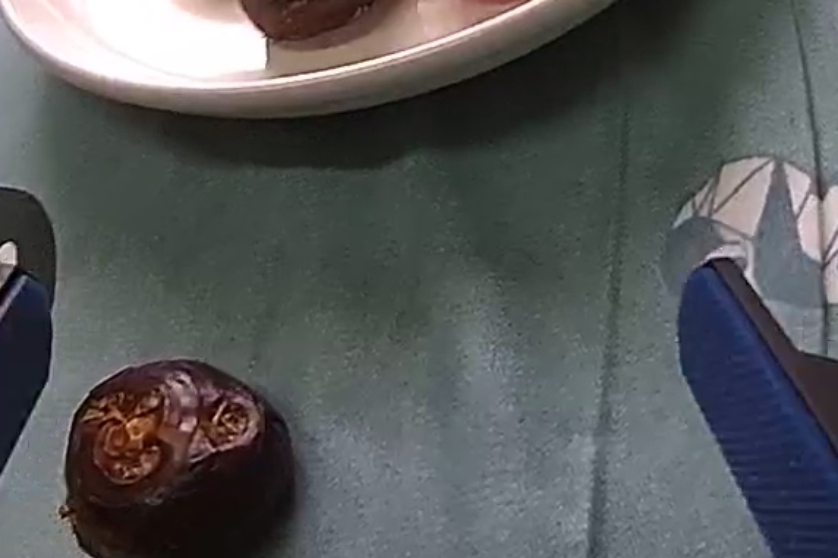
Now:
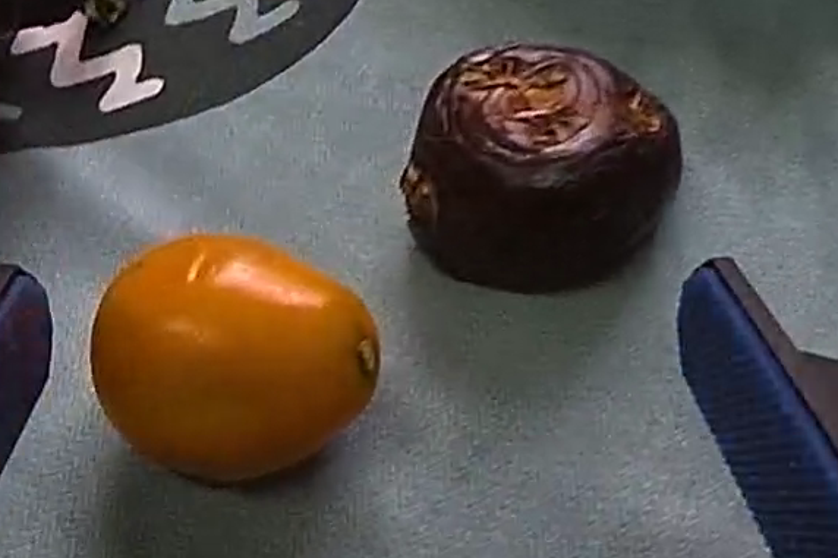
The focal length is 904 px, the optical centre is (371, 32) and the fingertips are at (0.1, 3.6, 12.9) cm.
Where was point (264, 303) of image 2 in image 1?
out of view
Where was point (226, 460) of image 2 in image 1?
out of view
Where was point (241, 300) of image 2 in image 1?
out of view
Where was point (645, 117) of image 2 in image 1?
[231, 426]
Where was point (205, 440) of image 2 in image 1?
out of view
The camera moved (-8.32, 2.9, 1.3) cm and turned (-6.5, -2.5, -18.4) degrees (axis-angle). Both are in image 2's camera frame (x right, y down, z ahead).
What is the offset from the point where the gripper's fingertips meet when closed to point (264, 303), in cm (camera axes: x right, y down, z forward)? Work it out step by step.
Same point in image 1: out of view, so can't triangulate
Depth: about 11.8 cm
Right of the camera: about -1.4 cm
Down from the camera: about 3.7 cm
Offset = (right, down, depth) - fingertips = (-1.4, 3.7, 11.8) - (0.1, 3.6, 12.9) = (-1.5, 0.1, -1.1) cm
Between the fingers? yes
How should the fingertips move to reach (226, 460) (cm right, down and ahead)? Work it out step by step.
Same point in image 1: out of view, so can't triangulate
Depth: about 11.6 cm
Right of the camera: about -2.0 cm
Down from the camera: about 6.0 cm
Offset = (right, down, depth) - fingertips = (-2.0, 6.0, 11.6) - (0.1, 3.6, 12.9) = (-2.1, 2.4, -1.3) cm
Between the fingers? no
